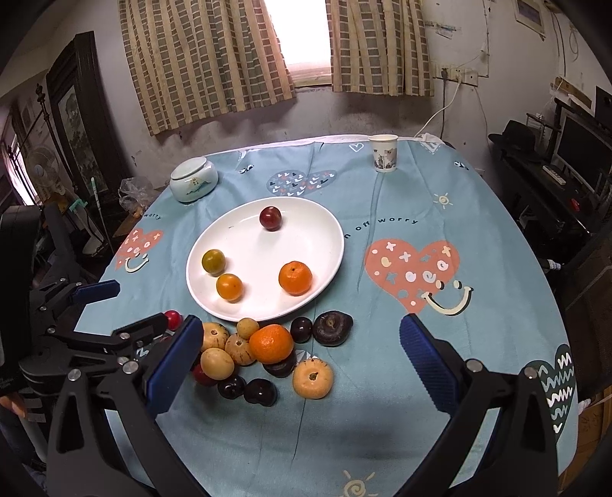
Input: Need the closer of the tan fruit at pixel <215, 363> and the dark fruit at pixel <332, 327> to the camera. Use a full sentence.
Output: In this photo, of the tan fruit at pixel <215, 363> and the dark fruit at pixel <332, 327>, the one closer to the camera is the tan fruit.
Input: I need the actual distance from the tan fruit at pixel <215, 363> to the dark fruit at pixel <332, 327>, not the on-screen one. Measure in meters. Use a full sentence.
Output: From the tan fruit at pixel <215, 363> to the dark fruit at pixel <332, 327> it is 0.139 m.
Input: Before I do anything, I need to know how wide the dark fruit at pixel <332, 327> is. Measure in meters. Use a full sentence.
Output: A grasp on the dark fruit at pixel <332, 327> requires a jaw opening of about 0.043 m.
